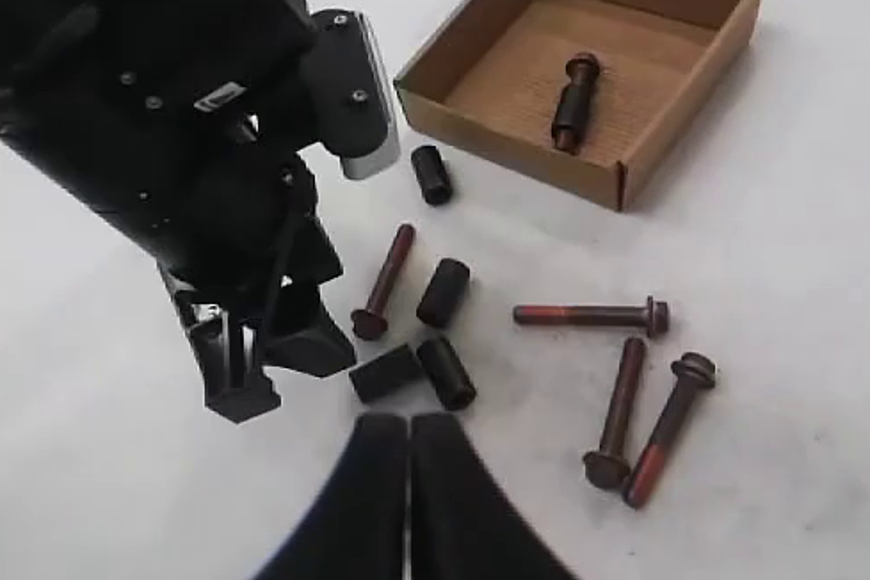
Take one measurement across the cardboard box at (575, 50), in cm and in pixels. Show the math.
True size ~ 15.6 cm
Endpoints: (463, 4), (705, 103)
Size in pixels = sqrt((705 - 463)**2 + (103 - 4)**2) = 261 px
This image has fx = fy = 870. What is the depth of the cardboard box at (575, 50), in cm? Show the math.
Depth = focal length * true size / size in pixels = 870 * 15.6 / 261 = 52.0 cm
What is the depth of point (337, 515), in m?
0.089
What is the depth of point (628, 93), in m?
0.512
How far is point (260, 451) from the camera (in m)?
0.425
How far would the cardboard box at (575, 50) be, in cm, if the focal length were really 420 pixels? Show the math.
Depth = focal length * true size / size in pixels = 420 * 15.6 / 261 = 25.1 cm
